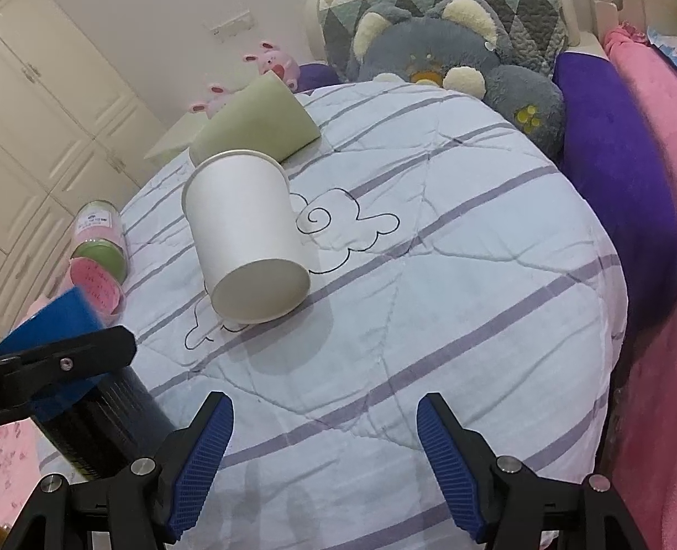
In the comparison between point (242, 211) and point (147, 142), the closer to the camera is point (242, 211).
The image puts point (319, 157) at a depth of 27 centimetres.
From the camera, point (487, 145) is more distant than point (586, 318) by 8 centimetres.
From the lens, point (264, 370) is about 17 centimetres away.
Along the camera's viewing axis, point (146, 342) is 23 centimetres out.
